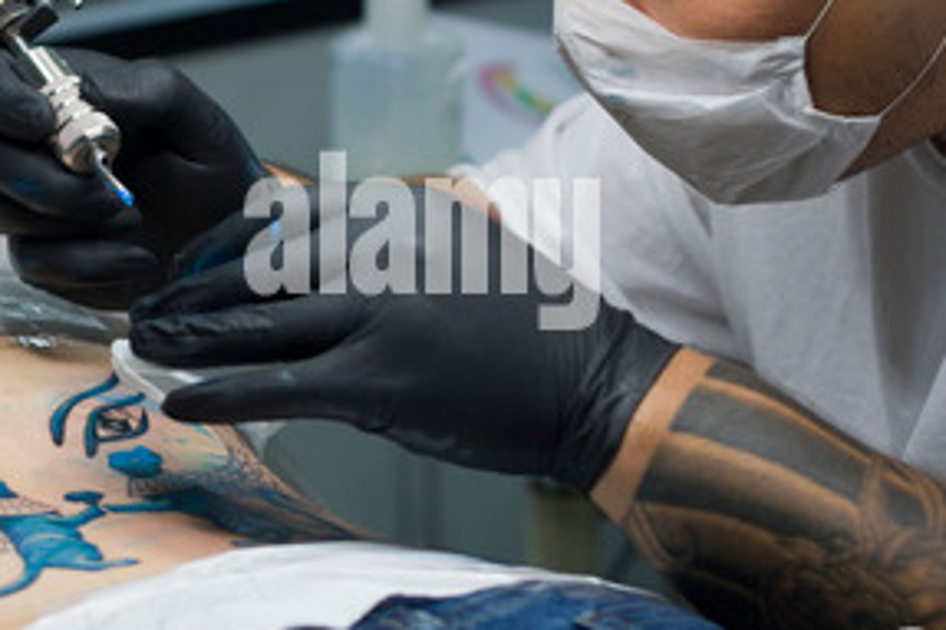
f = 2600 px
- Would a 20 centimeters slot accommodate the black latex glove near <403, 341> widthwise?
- Yes
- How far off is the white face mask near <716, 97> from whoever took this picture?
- Around 103.3 centimeters
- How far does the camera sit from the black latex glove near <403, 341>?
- Around 98.7 centimeters
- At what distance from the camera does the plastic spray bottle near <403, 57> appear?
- Around 149.4 centimeters
